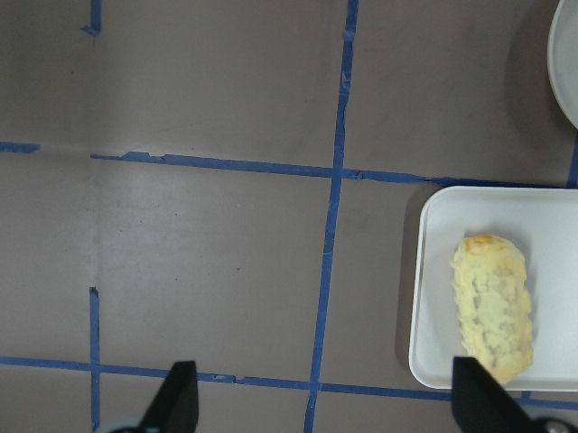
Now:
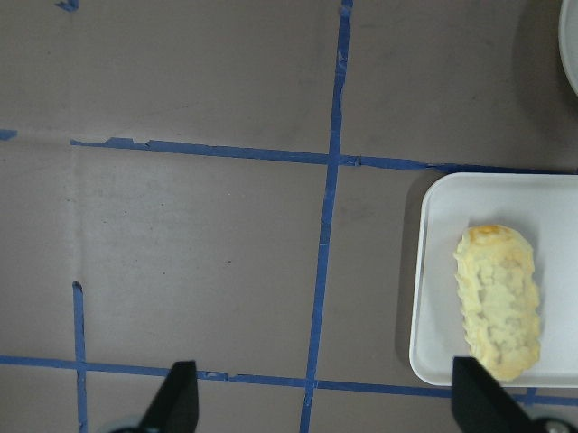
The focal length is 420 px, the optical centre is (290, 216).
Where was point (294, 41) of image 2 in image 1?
[301, 64]
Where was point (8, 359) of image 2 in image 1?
[26, 361]
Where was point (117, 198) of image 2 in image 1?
[134, 208]
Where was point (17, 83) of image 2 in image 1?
[42, 100]
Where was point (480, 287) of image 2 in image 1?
[475, 294]
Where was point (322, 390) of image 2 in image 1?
[325, 392]
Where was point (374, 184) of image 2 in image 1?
[375, 196]
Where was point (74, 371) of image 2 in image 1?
[88, 373]
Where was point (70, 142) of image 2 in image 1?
[91, 155]
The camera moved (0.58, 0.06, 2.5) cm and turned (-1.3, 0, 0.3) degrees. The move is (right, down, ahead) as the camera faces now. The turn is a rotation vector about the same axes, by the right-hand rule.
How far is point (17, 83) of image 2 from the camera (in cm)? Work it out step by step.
In image 1: (42, 100)
Lens distortion: small
Corrected for the turn = (42, 100) rotated by (1.3, 0, -0.3) degrees = (40, 91)
Parallax in x = 40 − 17 = 23 px
Pixels from centre = 40 − 290 = -250 px
Depth = (focal length × move right − pixels from centre × move ahead) / parallax = (420 × 0.58 − (-250) × 2.5) / 23 = (243.6 − (-625)) / 23 = 868.6 / 23 = 37.8 cm
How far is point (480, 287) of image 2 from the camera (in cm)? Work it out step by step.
In image 1: (475, 294)
Lens distortion: small
Corrected for the turn = (475, 294) rotated by (1.3, 0, -0.3) degrees = (475, 283)
Parallax in x = 475 − 480 = -5 px, too small to triangulate
Depth ≈ 37.9 cm
